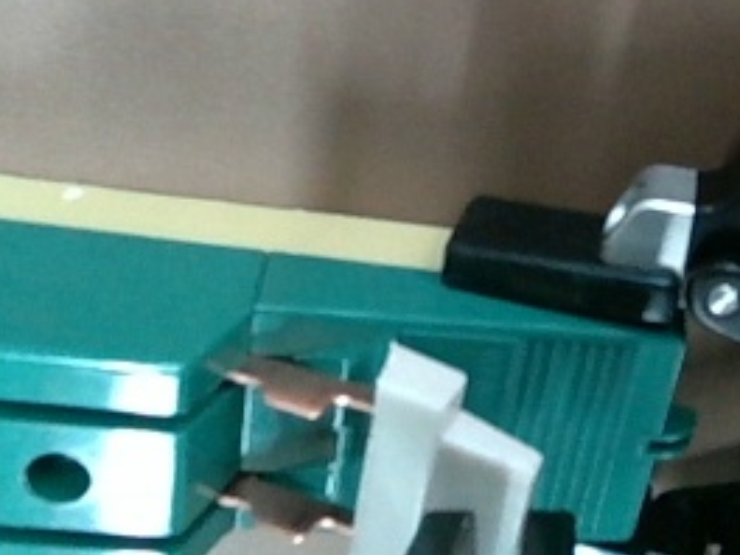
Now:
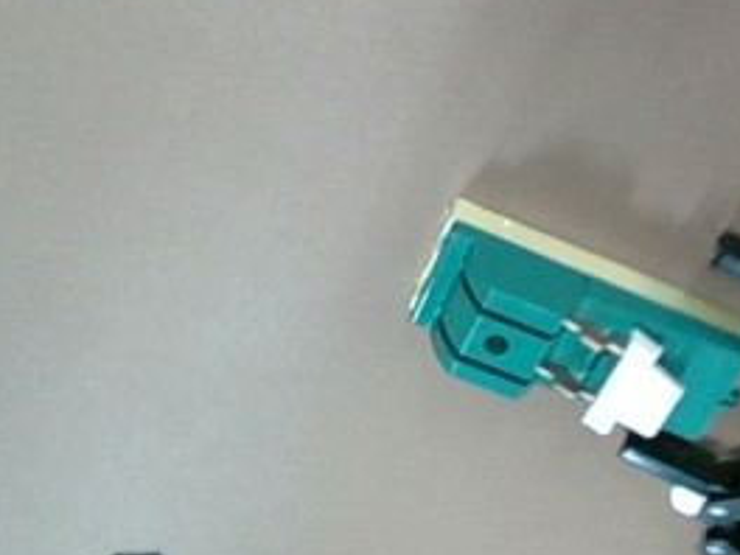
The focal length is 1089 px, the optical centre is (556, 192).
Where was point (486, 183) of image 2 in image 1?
out of view
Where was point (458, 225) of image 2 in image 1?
out of view
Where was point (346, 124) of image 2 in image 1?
out of view
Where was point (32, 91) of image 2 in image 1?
out of view
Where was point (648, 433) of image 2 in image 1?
out of view
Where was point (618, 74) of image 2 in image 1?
out of view
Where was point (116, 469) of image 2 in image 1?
out of view
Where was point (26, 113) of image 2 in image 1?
out of view
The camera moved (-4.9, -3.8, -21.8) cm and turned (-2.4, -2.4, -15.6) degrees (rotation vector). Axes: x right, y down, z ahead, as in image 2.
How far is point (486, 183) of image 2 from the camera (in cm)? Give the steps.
Match in image 1: out of view, so can't triangulate
Estimated depth ≈ 39.2 cm
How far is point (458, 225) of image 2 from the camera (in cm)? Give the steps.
Match in image 1: out of view, so can't triangulate
Estimated depth ≈ 38.1 cm
